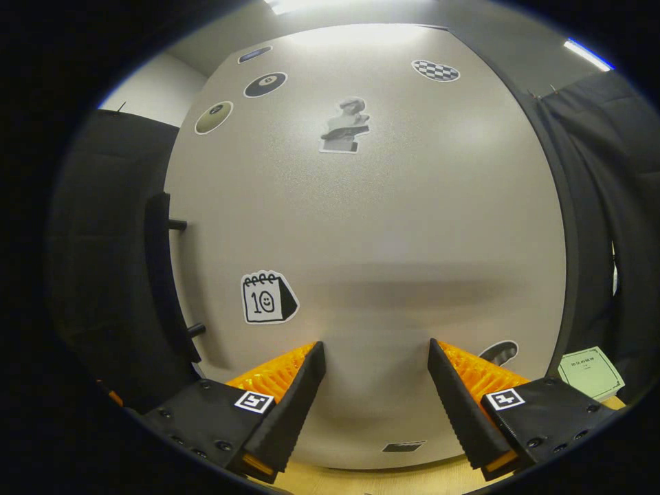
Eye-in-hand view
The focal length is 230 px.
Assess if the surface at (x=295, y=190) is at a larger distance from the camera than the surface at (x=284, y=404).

yes

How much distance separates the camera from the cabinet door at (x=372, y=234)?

14.2 cm

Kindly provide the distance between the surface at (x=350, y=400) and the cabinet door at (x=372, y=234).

14.4 cm

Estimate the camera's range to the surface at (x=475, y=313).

12.4 cm

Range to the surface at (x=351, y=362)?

13.5 cm

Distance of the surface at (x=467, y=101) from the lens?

14.4 cm

